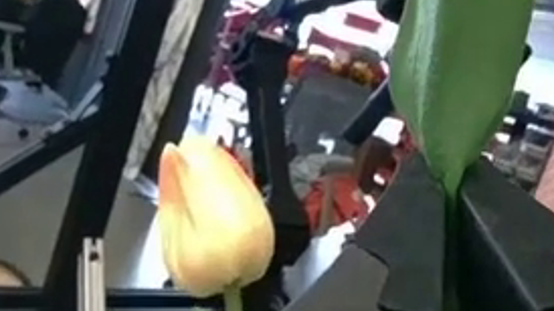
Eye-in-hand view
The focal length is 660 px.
Ranking point (540, 259) and point (144, 85) by depth, the farther comes out as point (144, 85).
Of point (282, 63) and point (328, 211), the one with the larger depth is point (328, 211).
Measured from the camera, point (245, 49) is 88.7 centimetres away.
A straight line from point (245, 49) to point (282, 63) would be 5.2 centimetres long.
Point (536, 140) is at a depth of 346.4 centimetres.
Along the camera's viewing axis, point (340, 184) is 300.6 centimetres out.
Point (540, 259) and point (536, 140) are 367.7 centimetres apart.
